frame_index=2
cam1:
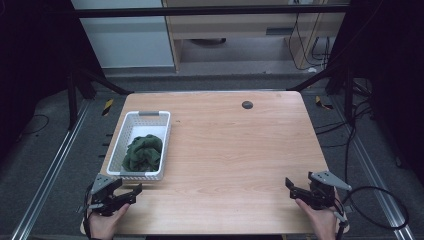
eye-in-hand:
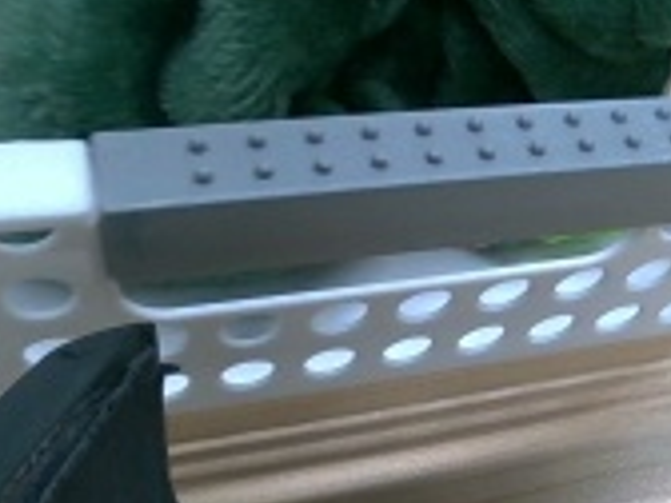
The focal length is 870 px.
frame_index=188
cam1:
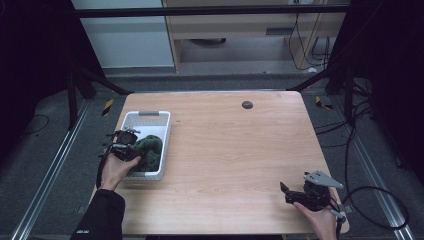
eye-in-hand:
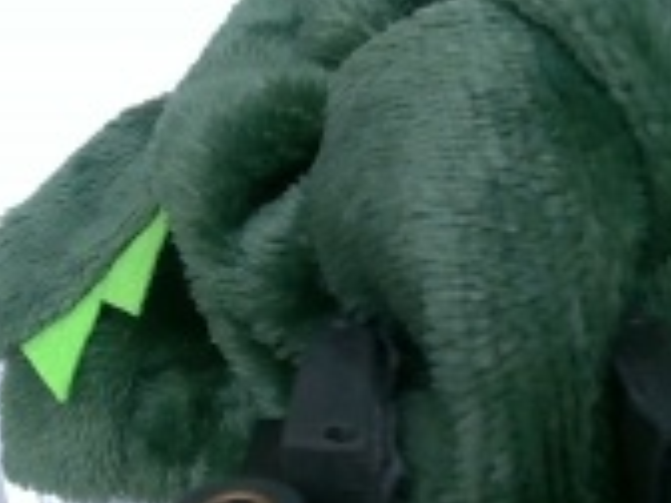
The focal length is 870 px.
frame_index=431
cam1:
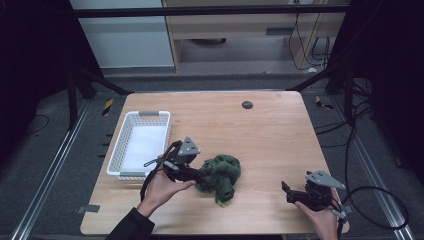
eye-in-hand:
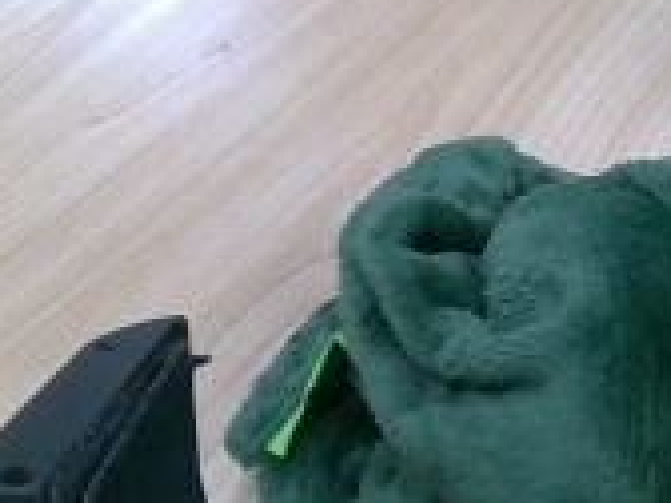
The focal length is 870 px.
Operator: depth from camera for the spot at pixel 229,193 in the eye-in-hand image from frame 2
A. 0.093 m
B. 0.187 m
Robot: A.
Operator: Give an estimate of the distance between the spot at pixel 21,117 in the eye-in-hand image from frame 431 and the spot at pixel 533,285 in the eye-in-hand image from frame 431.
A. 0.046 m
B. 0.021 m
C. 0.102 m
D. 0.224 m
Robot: D.
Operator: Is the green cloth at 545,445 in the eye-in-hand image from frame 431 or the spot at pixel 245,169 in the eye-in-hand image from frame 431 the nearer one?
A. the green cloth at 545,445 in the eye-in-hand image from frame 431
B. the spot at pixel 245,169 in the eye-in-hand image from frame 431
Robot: A.
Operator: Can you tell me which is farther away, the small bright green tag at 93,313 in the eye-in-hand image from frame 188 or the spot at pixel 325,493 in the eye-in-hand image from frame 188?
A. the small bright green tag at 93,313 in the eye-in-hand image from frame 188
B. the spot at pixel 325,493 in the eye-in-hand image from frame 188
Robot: A.
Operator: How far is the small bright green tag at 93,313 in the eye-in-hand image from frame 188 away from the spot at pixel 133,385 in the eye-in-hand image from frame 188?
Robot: 0.012 m
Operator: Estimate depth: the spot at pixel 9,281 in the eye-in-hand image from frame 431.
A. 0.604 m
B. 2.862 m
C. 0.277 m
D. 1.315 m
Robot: C.
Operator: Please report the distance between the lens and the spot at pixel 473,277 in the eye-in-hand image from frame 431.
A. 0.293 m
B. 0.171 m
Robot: B.
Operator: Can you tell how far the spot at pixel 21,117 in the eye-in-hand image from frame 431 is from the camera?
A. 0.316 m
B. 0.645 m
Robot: A.
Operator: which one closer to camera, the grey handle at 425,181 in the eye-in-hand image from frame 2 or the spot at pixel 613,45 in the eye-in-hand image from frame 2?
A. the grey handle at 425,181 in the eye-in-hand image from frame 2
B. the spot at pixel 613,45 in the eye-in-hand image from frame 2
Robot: A.
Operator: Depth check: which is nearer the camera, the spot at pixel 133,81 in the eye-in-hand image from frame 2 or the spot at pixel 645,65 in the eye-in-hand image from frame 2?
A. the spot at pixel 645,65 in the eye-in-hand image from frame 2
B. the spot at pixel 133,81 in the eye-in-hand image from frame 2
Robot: B.
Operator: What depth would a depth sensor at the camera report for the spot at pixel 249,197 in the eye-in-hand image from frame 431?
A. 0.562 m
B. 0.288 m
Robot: B.
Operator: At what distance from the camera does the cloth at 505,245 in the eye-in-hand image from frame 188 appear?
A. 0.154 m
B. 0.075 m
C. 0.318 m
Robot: B.
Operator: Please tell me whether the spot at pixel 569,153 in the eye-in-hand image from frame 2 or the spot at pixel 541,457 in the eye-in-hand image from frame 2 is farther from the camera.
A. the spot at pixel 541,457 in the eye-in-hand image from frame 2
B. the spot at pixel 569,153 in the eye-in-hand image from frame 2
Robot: A.
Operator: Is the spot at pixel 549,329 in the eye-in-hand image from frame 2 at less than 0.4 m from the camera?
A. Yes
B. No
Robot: A.
